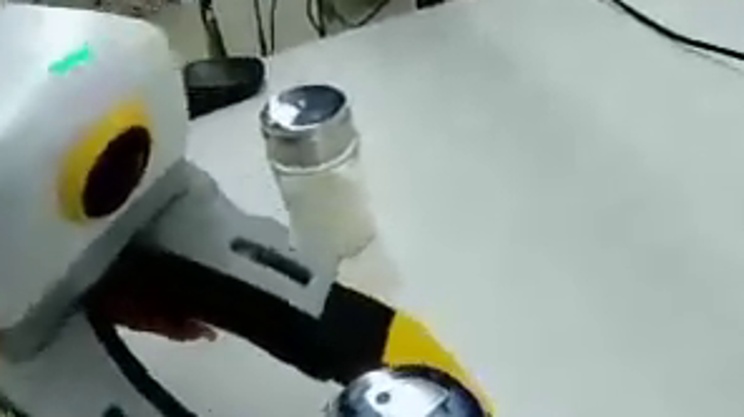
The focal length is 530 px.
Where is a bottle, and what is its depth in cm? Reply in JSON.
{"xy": [312, 141], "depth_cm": 24.4}
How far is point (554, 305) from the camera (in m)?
0.257
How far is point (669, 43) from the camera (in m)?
0.456
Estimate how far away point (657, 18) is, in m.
0.501
